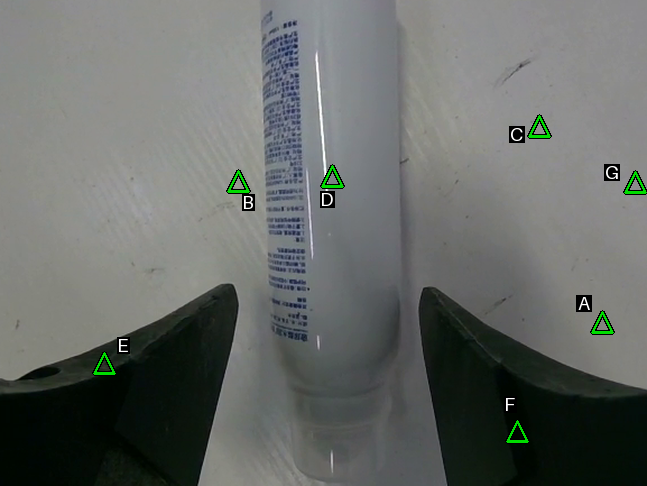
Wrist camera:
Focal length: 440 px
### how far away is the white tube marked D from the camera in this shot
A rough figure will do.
12 cm

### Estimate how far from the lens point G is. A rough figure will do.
15 cm

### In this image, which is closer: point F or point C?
Point F

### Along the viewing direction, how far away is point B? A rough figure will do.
17 cm

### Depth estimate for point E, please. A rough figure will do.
8 cm

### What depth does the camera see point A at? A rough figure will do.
15 cm

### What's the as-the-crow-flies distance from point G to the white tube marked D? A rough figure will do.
11 cm

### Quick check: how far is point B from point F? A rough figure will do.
13 cm

